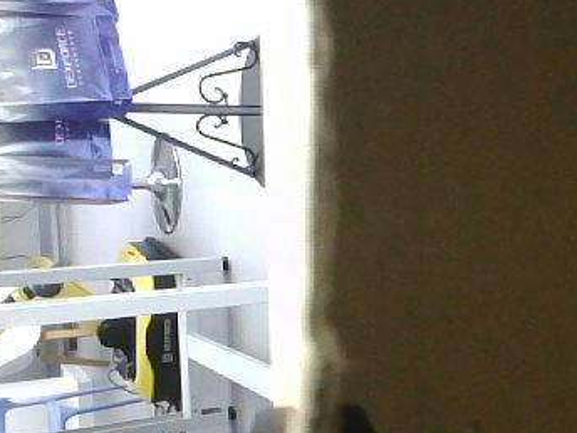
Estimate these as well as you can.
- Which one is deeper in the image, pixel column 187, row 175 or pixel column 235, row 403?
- It's pixel column 187, row 175.
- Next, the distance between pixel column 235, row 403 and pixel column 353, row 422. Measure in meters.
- They're about 3.09 metres apart.
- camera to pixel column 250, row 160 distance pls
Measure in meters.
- Roughly 2.91 metres.
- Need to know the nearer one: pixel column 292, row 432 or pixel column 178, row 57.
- Closer: pixel column 292, row 432
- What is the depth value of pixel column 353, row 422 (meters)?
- It's roughly 0.11 metres from the lens.
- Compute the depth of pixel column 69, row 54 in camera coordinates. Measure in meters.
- 2.40 metres from the camera.
